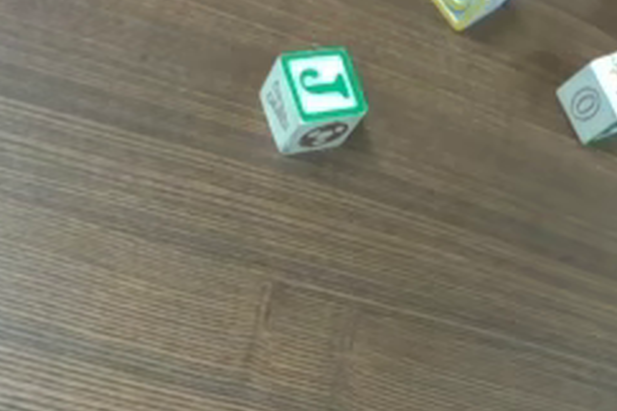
[request] Tell me the width of the green-faced cube @ column 316, row 105 in the real world.
[reply] around 4.1 cm
